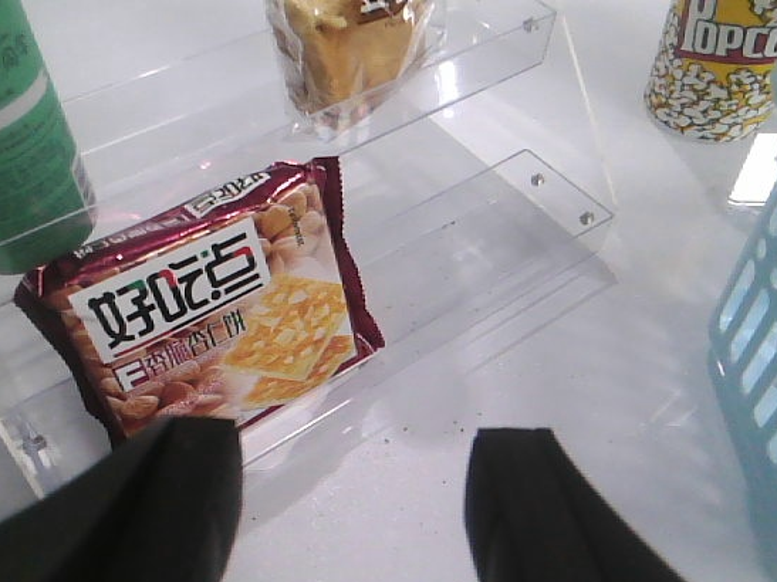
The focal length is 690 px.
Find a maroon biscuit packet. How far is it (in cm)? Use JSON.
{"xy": [218, 308], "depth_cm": 30.6}
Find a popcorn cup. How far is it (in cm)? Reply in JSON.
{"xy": [708, 92], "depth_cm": 49.2}
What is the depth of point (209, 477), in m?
0.100
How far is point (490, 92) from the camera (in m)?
0.563
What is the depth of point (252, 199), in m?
0.303
